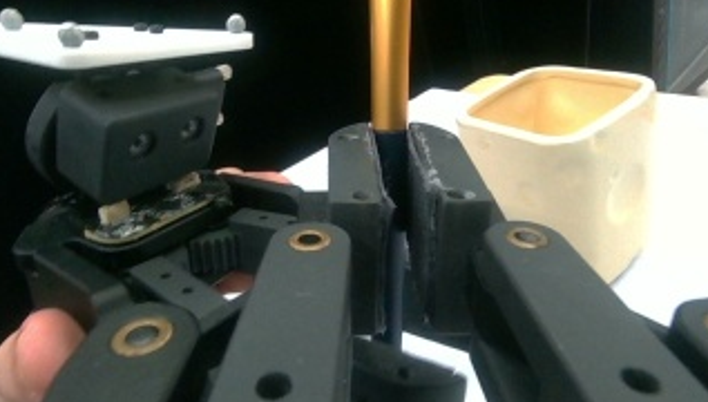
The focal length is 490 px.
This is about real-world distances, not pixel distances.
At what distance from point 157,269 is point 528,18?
141.5cm

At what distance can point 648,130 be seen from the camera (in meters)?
0.244

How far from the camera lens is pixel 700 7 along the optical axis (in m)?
1.558

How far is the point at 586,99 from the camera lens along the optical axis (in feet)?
0.925

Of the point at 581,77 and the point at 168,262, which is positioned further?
the point at 581,77

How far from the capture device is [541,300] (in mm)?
61

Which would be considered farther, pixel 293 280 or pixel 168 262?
pixel 168 262

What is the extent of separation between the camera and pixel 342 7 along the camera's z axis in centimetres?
112.3

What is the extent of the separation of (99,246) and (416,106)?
513 mm

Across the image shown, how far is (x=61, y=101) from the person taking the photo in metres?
0.139

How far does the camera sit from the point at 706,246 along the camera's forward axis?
29.0cm

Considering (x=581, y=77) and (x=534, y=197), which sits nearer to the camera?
(x=534, y=197)

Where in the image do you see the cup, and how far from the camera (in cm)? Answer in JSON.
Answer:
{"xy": [563, 157], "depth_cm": 22.3}

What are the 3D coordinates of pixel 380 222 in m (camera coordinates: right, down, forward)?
(0.004, 0.003, 0.079)

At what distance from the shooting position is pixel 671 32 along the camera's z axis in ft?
4.693

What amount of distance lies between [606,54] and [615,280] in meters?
1.305

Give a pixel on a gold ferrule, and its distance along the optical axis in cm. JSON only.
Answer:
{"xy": [389, 36], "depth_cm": 8.9}

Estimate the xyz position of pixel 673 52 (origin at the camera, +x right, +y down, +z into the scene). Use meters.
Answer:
(1.003, -0.467, 1.494)

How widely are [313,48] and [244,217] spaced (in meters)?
0.988
